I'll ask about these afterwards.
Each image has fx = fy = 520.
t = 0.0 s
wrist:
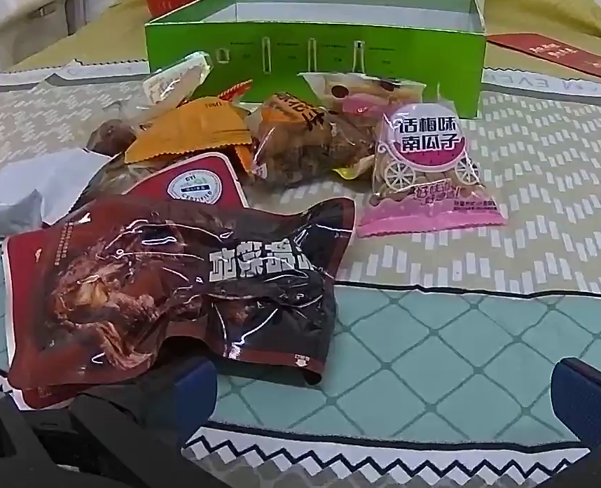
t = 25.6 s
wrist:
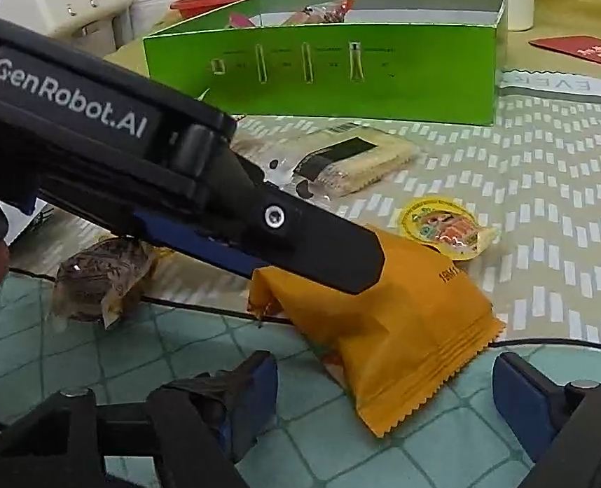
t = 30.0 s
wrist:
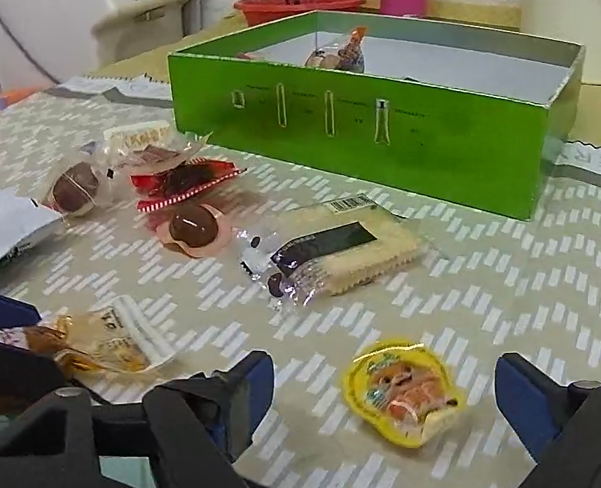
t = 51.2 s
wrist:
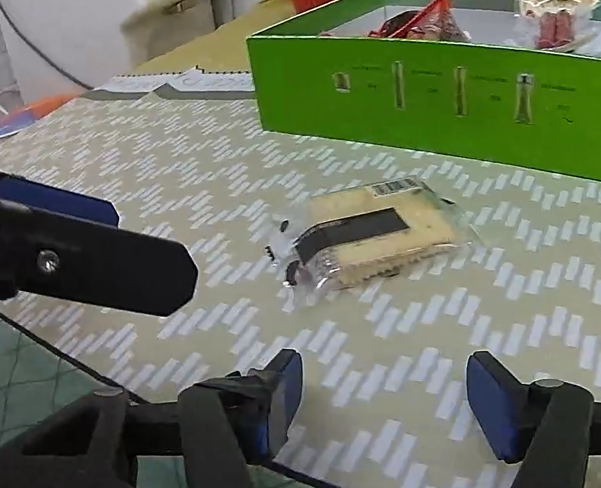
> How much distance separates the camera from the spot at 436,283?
8.2 in
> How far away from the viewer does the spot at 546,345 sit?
6.7 in
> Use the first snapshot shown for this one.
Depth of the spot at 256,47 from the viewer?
15.2 in
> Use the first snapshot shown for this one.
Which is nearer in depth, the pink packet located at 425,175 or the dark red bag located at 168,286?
The dark red bag
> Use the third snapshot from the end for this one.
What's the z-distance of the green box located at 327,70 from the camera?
13.6 in
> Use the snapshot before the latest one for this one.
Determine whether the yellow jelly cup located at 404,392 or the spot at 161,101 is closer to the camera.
The yellow jelly cup located at 404,392
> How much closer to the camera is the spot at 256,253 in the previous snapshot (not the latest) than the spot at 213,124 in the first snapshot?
1.6 in
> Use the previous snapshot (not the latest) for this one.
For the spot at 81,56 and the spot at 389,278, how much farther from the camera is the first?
21.3 in
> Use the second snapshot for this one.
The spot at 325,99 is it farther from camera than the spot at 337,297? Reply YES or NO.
YES
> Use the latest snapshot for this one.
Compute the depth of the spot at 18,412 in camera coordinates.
7.4 in
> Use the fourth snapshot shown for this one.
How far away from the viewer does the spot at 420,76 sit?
10.7 in
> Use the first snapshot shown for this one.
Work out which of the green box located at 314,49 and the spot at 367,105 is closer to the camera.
The spot at 367,105
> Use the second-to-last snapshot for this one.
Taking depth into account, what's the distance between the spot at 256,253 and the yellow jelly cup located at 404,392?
4.3 in
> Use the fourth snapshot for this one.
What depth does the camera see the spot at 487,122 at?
10.4 in
